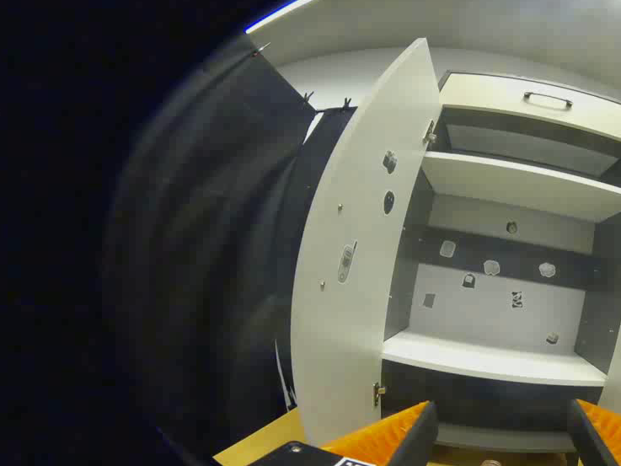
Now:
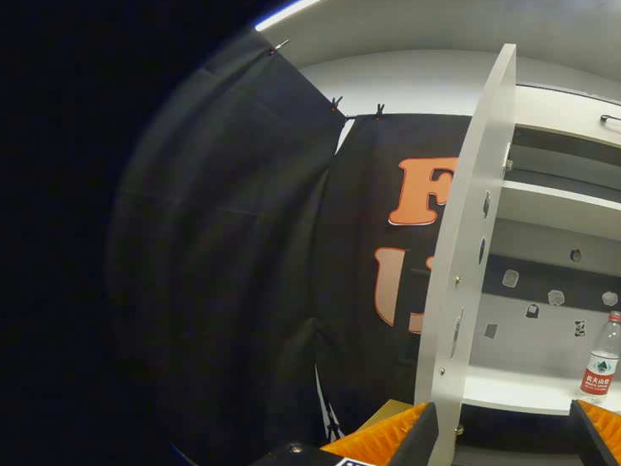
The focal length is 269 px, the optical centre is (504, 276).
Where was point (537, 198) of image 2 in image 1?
[460, 168]
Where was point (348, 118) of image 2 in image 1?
[318, 111]
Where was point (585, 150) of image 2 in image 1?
[514, 126]
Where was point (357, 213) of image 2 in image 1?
hidden
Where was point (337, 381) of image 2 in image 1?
hidden
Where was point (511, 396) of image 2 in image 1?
[432, 356]
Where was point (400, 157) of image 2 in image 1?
hidden
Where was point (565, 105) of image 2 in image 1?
[494, 86]
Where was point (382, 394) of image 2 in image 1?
hidden
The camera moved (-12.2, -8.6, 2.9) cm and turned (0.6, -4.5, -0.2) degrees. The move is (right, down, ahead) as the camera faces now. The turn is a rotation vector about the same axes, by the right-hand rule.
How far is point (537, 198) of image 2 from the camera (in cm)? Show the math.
Match in image 1: (460, 168)
Lens distortion: too large to triangulate
Depth ≈ 53.7 cm
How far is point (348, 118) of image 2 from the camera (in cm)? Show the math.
Match in image 1: (318, 111)
Lens distortion: too large to triangulate
Depth ≈ 91.4 cm
